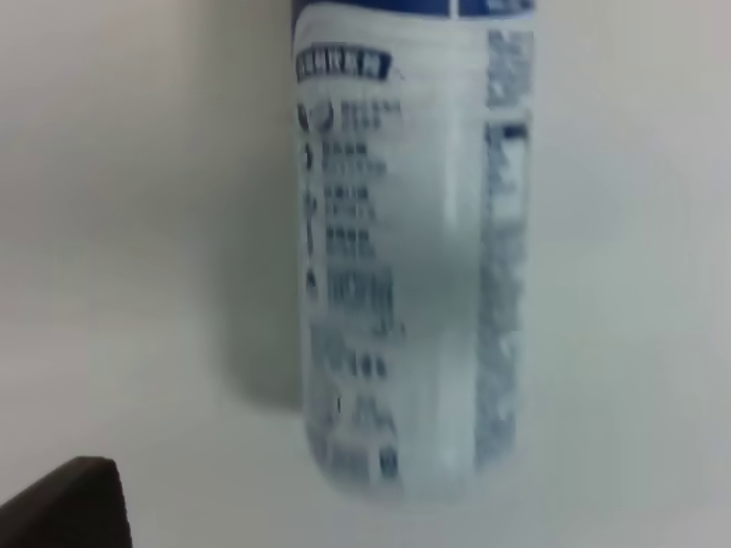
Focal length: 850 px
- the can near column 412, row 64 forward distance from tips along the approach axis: 2 in.
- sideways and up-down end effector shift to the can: 0 in left and 2 in up.
